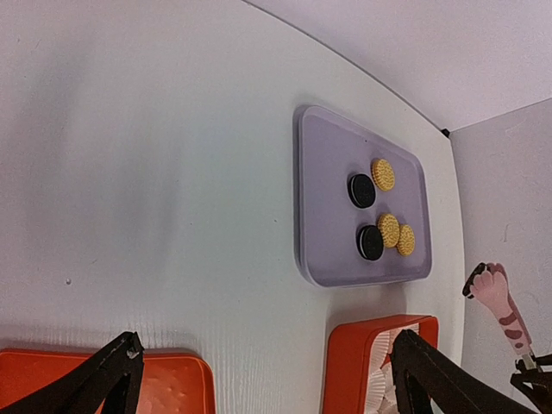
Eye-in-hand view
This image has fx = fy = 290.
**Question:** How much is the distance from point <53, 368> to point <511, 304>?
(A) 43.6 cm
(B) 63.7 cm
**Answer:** A

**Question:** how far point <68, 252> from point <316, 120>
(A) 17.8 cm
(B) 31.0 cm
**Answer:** B

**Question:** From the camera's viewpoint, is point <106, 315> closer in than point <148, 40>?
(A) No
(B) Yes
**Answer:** B

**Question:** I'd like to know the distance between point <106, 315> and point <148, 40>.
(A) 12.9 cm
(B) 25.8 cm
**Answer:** B

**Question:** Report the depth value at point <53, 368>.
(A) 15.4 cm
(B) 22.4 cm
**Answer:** A

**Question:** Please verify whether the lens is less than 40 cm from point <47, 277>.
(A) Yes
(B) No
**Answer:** A

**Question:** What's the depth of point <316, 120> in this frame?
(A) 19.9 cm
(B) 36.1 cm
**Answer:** B

